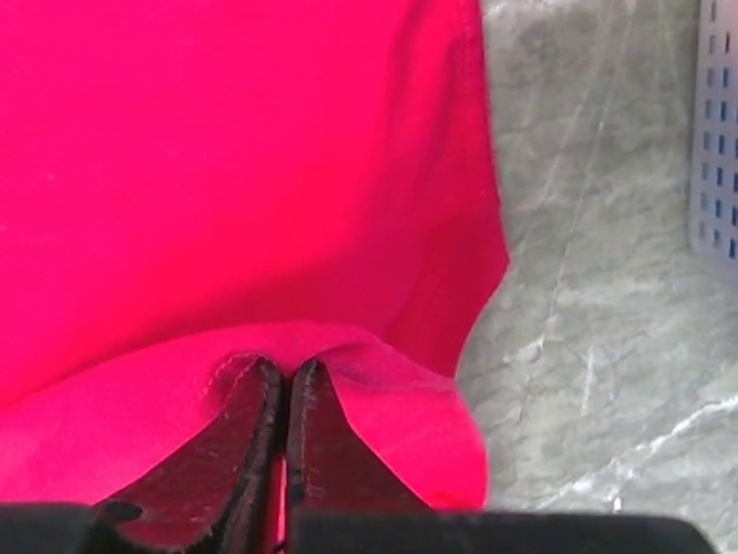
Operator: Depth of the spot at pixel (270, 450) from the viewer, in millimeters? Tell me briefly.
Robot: The z-distance from the camera to the spot at pixel (270, 450) is 101 millimeters.
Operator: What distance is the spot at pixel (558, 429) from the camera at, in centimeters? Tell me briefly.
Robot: Measured from the camera, the spot at pixel (558, 429) is 30.5 centimeters away.
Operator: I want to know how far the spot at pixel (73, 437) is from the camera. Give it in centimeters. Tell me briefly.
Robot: From where the picture was taken, the spot at pixel (73, 437) is about 24.7 centimeters away.
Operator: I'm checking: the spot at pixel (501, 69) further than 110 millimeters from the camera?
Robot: yes
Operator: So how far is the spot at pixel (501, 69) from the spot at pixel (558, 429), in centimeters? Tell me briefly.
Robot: Going straight from the spot at pixel (501, 69) to the spot at pixel (558, 429) covers 14.3 centimeters.
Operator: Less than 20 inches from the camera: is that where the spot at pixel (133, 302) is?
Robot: yes
